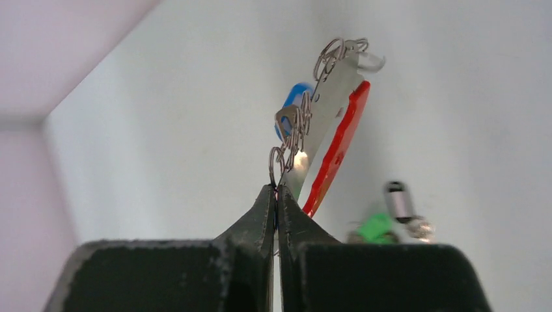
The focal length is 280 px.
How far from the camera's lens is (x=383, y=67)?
306mm

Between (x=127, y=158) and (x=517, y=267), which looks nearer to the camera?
(x=517, y=267)

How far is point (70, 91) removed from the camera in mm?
682

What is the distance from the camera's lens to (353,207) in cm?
34.4

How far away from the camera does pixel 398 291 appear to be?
0.03 metres

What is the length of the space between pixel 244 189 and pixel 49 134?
0.72 metres

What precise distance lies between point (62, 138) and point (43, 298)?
1.337 feet

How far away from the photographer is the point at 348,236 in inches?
13.77

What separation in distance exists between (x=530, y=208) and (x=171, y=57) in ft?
1.71

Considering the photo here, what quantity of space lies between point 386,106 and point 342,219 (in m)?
0.15

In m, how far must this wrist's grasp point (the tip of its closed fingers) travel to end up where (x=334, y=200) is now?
0.22

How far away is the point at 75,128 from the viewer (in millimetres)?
688

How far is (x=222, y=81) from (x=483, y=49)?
12.77 inches

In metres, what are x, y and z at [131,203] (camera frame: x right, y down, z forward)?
(-0.316, 0.100, 0.598)

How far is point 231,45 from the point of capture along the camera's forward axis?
0.41 metres

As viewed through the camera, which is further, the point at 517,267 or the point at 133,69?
the point at 133,69

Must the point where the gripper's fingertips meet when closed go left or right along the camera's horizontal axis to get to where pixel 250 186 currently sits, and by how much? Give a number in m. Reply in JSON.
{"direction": "left", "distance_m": 0.042}

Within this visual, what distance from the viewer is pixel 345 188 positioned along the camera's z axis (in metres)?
0.35

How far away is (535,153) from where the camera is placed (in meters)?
0.25

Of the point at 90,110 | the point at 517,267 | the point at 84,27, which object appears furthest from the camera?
the point at 90,110

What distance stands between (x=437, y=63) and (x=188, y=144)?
0.38 meters

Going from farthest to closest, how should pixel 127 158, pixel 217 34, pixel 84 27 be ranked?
pixel 127 158 → pixel 84 27 → pixel 217 34

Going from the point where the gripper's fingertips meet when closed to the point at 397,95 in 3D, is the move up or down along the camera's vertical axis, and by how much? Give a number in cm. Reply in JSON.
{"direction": "up", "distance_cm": 8.4}

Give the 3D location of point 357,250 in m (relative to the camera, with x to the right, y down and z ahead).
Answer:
(0.010, 0.011, 0.033)

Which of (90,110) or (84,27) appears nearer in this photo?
(84,27)

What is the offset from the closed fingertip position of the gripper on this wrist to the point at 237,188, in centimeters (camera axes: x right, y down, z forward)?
(-6.3, 3.2, 28.7)

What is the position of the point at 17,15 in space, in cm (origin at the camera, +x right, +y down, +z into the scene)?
(-40.1, -21.9, 42.9)
